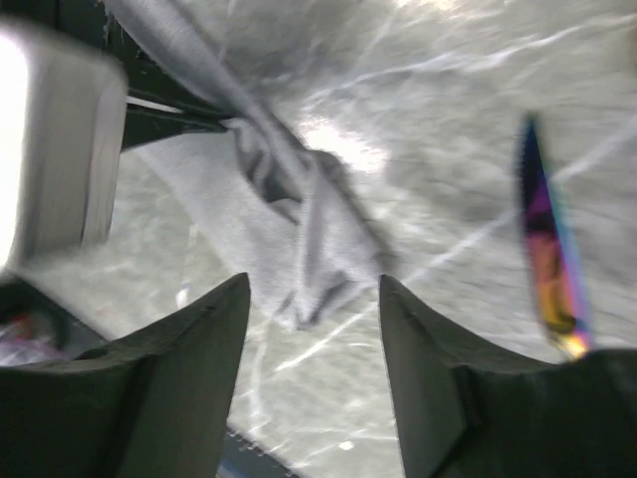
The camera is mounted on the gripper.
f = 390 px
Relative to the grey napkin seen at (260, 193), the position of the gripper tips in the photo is lower.
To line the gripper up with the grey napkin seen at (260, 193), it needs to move 3.6 cm to the left.
